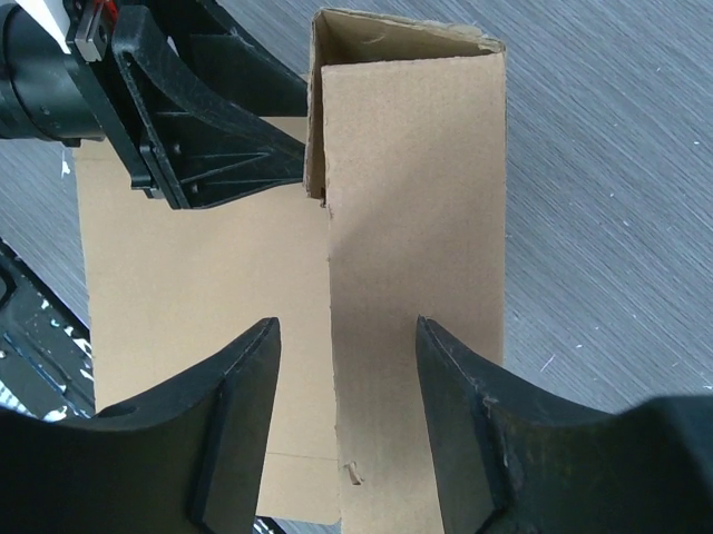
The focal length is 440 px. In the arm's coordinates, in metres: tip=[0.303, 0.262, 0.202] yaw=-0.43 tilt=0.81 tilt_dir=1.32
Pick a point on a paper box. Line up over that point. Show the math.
Paper box: at (404, 244)
Spot straight below the gripper: (345, 322)
Offset right in the picture: about 0.020 m
Offset up in the picture: about 0.027 m
Picture right, in the arm's axes = (cos(yaw), sin(yaw)) = (cos(-0.43), sin(-0.43)) = (0.909, -0.417)
Picture up, in the arm's axes = (-sin(yaw), cos(yaw)) = (0.417, 0.909)
Move = offset right * picture right + offset up * picture up = 0.020 * (0.909, -0.417) + 0.027 * (0.417, 0.909) = (0.029, 0.016) m
Goal = tip + move = (0.303, 0.262) + (0.029, 0.016) = (0.332, 0.278) m
Length of the move = sqrt(0.029^2 + 0.016^2) = 0.033 m
Lined up to begin with (within 0.02 m)? 0.033 >= 0.02, so no
